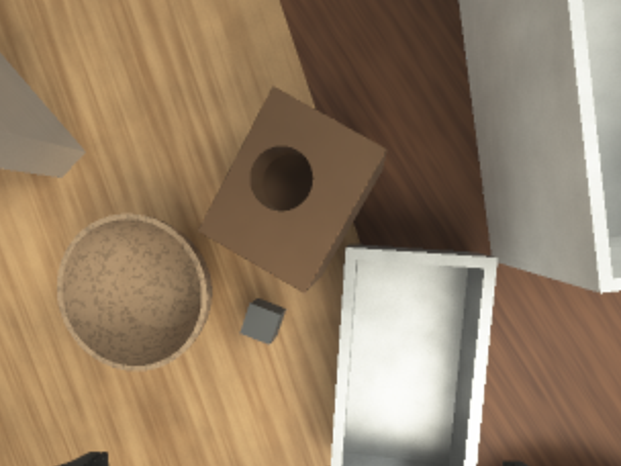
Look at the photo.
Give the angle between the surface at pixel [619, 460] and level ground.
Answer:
0 deg
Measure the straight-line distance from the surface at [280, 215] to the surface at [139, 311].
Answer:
6 inches
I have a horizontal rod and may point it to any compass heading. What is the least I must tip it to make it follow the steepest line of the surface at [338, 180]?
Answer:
0 deg
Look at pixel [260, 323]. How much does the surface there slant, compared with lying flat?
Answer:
0 deg
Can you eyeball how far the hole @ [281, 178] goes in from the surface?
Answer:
1 inch
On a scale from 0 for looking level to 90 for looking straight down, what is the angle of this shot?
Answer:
82 deg
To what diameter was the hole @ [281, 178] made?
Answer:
1 inch
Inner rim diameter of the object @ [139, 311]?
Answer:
3 inches
